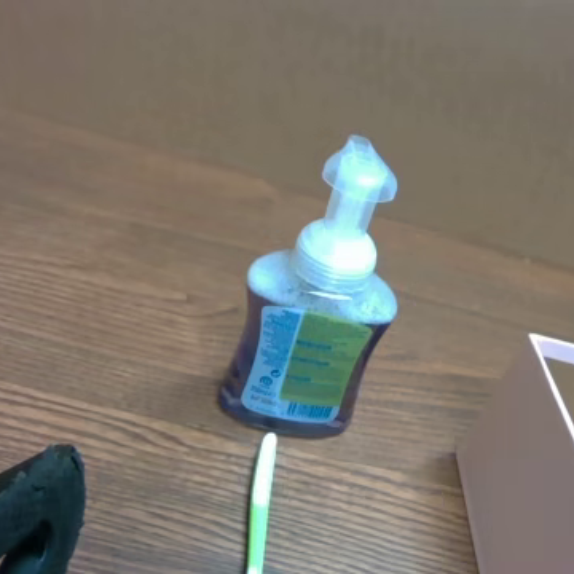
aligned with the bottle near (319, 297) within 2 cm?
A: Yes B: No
B

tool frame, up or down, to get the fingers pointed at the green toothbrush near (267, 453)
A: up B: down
B

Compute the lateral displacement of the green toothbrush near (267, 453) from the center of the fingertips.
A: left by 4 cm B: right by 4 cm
A

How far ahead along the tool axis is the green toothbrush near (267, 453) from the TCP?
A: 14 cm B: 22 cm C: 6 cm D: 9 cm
A

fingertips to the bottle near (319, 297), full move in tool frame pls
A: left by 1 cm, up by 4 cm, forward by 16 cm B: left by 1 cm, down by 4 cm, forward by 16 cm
B

